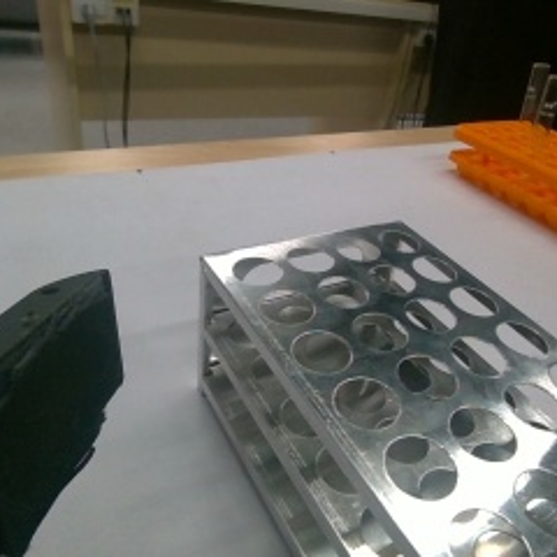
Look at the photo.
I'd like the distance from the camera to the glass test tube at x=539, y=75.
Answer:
Roughly 469 mm.
